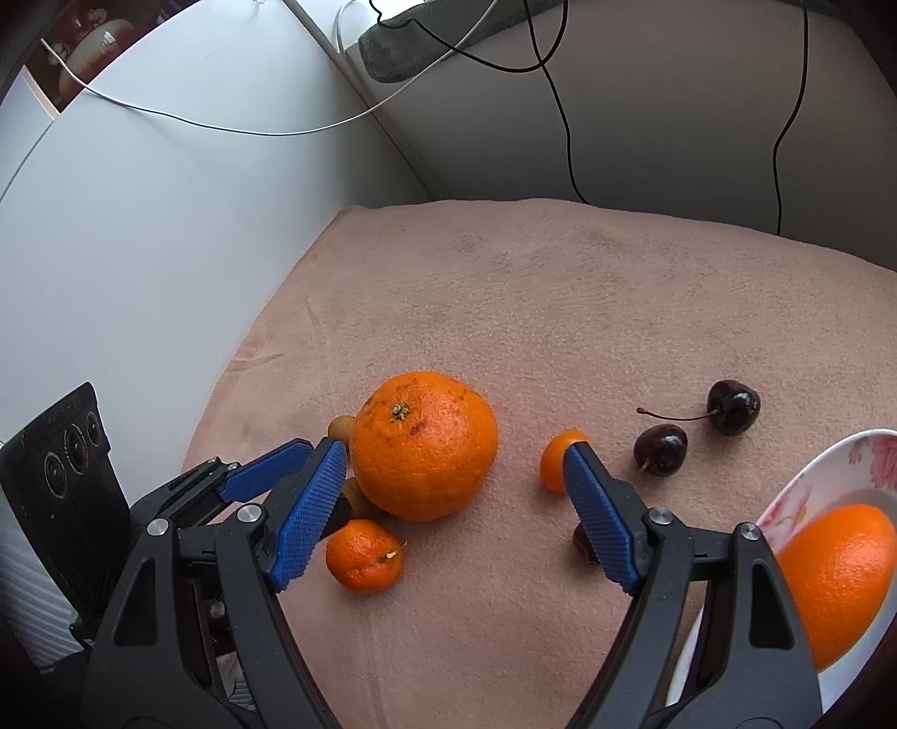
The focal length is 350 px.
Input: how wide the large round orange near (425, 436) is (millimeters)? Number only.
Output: 67
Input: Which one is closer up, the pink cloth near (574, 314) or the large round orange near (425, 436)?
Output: large round orange
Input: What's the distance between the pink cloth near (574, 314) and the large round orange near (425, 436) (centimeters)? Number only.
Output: 11.5
